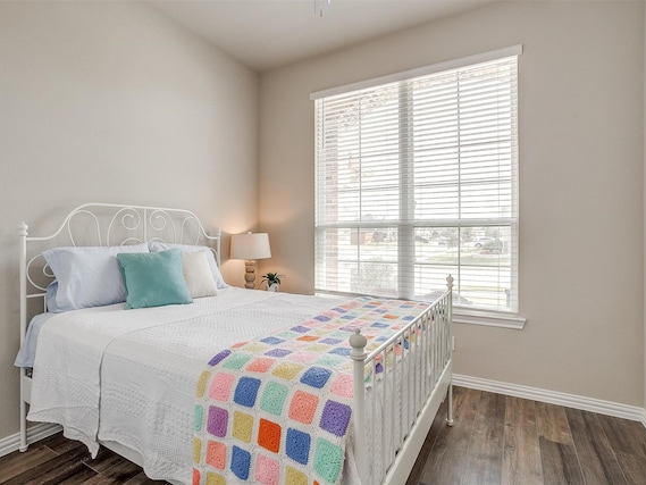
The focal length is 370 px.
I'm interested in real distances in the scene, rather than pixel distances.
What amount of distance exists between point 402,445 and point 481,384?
172 centimetres

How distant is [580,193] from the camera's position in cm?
254

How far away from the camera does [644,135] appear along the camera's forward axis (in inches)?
93.4

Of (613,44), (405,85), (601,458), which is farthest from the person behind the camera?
(405,85)

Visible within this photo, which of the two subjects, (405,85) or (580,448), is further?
(405,85)

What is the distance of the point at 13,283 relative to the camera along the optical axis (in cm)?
198

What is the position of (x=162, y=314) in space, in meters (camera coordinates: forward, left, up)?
(1.96, 0.87, -0.39)

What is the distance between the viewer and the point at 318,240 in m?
3.61

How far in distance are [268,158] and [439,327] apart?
253 cm

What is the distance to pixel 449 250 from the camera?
9.81 feet

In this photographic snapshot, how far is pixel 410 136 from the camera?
3.13 meters

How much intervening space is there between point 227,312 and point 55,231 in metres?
1.18

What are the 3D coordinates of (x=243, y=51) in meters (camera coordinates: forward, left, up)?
(3.43, 0.75, 1.79)

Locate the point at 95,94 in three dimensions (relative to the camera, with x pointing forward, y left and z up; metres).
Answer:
(2.37, 1.50, 0.97)

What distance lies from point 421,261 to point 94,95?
2.69 meters

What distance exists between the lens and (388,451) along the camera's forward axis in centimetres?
126

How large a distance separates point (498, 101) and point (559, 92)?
371 millimetres

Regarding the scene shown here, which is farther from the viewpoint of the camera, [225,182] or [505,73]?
[225,182]

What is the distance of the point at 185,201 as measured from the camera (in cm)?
305

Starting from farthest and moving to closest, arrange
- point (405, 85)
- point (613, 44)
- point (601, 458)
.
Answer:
point (405, 85) > point (613, 44) > point (601, 458)

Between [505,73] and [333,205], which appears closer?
[505,73]

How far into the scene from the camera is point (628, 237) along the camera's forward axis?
2.42 meters

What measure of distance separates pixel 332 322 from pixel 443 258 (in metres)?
1.49
